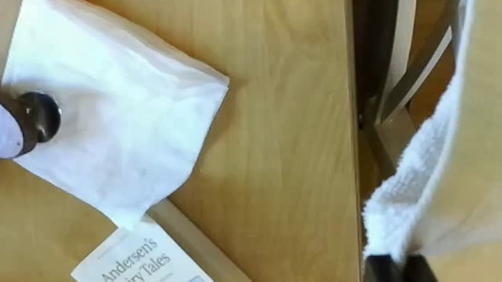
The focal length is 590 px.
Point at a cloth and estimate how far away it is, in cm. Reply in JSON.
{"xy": [137, 94], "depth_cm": 46.5}
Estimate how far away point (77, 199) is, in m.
0.542
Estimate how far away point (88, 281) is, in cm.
55.4
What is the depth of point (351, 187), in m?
0.491
